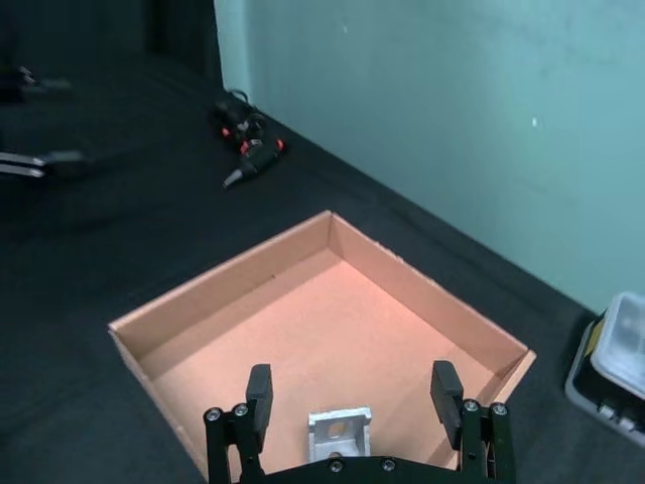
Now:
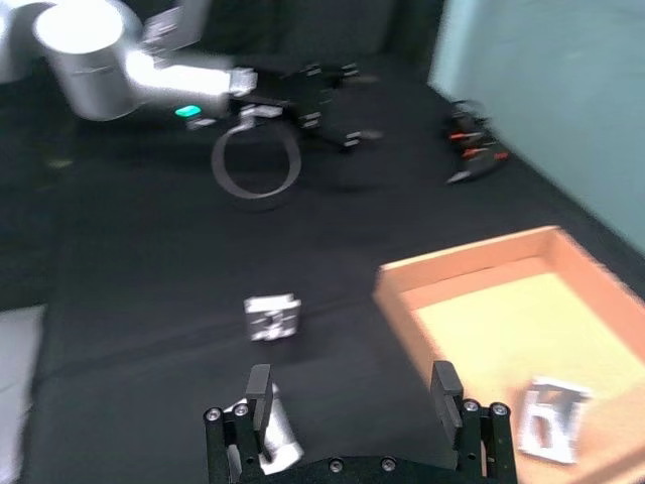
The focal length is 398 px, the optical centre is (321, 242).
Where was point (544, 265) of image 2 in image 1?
[334, 256]
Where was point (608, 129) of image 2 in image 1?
[391, 97]
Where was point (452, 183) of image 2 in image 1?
[228, 186]
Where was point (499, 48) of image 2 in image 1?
[280, 34]
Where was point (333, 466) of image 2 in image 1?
on the gripper
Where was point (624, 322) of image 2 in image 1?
[417, 297]
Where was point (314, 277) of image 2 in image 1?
[29, 366]
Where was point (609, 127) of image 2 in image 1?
[391, 95]
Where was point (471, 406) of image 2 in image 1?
on the gripper
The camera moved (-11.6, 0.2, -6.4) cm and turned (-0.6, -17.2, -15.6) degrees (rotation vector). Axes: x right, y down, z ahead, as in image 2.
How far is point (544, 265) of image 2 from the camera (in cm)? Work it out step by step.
Same point in image 1: (334, 256)
Lens distortion: small
Without the rotation = (334, 256) rotated by (0.6, 17.2, 15.6) degrees = (453, 273)
Shift in x = 453 - 544 = -91 px
Pixels from centre = 453 - 321 = 132 px
Depth = (focal length * move right - pixels from centre * move ahead) / shift = (398 * (-11.6) - 132 * (-6.4)) / (-91) = (-4616.8 - (-844.8)) / (-91) = -3772 / (-91) = 41.5 cm
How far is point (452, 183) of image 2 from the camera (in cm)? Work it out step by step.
Same point in image 1: (228, 186)
Lens distortion: small
Without the rotation = (228, 186) rotated by (0.6, 17.2, 15.6) degrees = (366, 176)
Shift in x = 366 - 452 = -86 px
Pixels from centre = 366 - 321 = 45 px
Depth = (focal length * move right - pixels from centre * move ahead) / shift = (398 * (-11.6) - 45 * (-6.4)) / (-86) = (-4616.8 - (-288)) / (-86) = -4328.8 / (-86) = 50.3 cm
